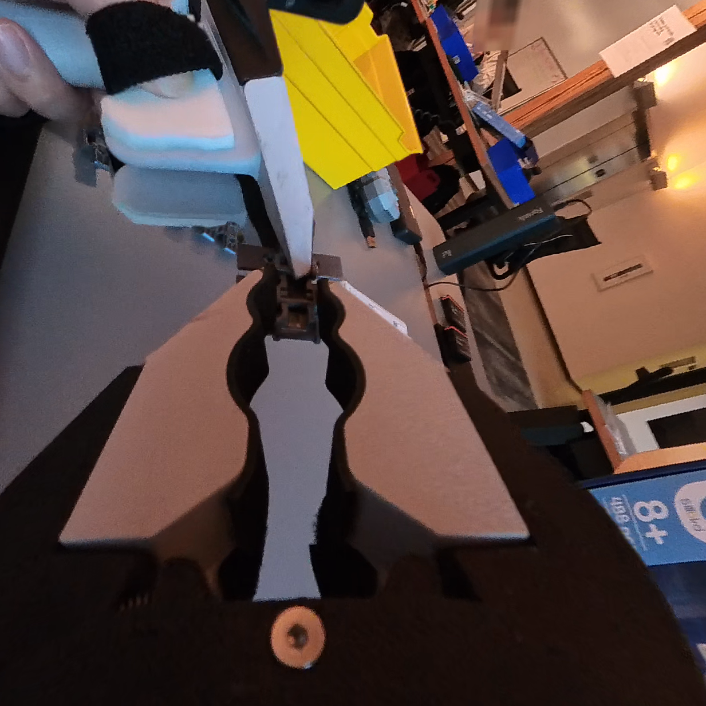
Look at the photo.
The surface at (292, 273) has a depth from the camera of 151 mm.
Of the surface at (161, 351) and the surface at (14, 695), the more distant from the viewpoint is the surface at (161, 351).
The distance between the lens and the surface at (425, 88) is 2696 mm.
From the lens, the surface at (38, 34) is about 137 mm away.
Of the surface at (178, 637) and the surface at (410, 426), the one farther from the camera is the surface at (410, 426).
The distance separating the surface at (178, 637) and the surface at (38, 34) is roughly 186 mm.
